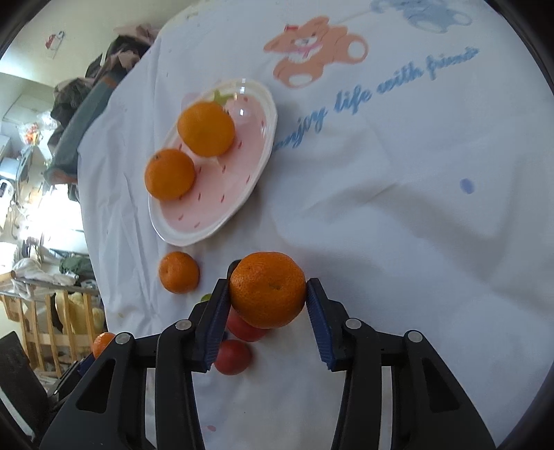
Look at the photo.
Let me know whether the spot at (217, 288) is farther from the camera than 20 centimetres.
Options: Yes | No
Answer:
No
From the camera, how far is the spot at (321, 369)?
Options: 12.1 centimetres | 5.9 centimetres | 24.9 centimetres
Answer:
12.1 centimetres
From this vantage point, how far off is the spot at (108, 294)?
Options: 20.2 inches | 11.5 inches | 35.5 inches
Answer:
11.5 inches
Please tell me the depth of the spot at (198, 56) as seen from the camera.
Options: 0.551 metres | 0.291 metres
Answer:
0.291 metres
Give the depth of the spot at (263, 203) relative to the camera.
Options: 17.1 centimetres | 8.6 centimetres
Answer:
17.1 centimetres
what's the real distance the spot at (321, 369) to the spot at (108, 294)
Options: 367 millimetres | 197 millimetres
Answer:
367 millimetres
